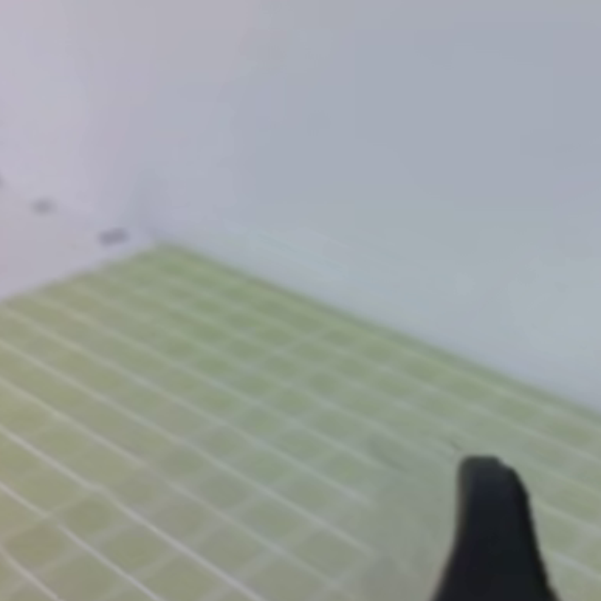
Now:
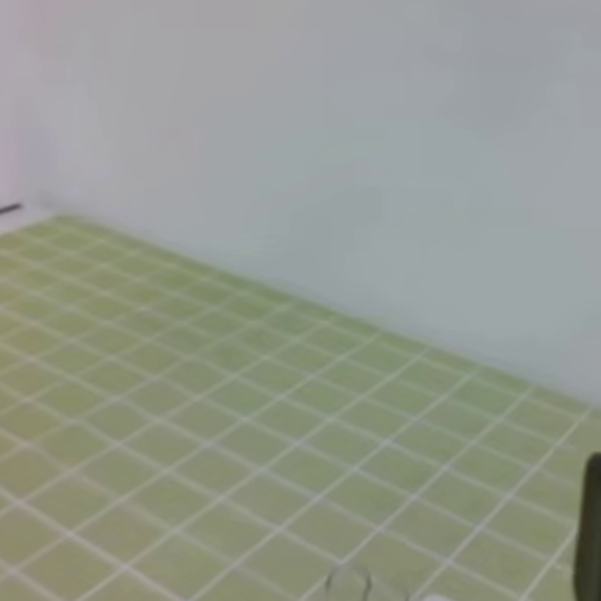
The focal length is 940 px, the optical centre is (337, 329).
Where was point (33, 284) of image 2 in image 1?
[141, 309]
